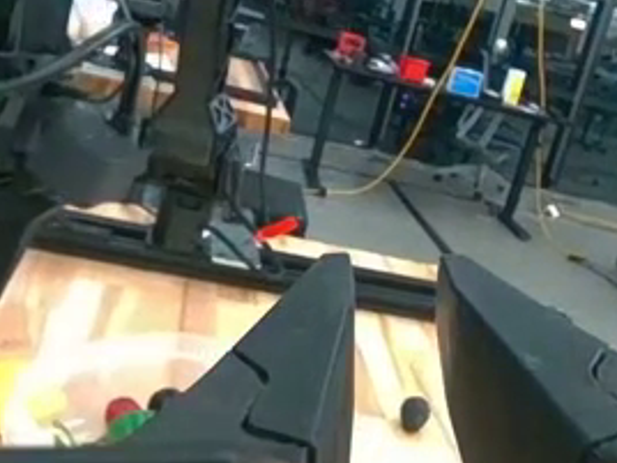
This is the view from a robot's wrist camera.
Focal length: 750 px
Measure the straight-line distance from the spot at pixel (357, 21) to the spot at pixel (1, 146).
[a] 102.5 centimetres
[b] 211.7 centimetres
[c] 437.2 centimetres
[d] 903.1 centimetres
[c] 437.2 centimetres
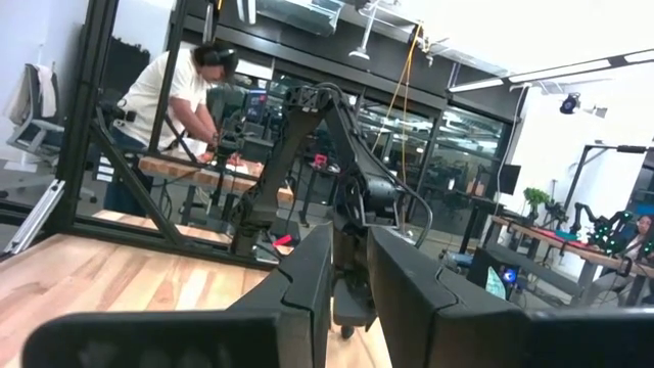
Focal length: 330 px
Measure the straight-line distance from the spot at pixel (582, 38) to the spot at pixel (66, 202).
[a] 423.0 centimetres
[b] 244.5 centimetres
[a] 423.0 centimetres
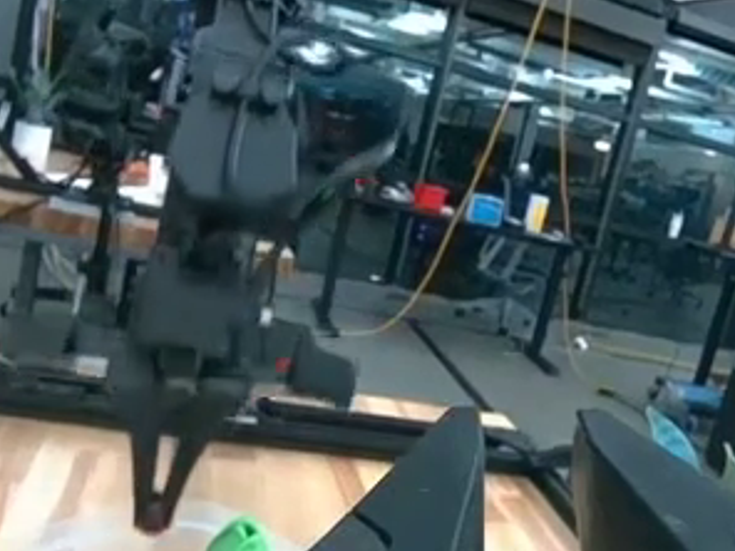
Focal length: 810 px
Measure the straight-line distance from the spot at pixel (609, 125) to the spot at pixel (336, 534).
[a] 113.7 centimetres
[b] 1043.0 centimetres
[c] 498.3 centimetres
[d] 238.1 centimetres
[c] 498.3 centimetres
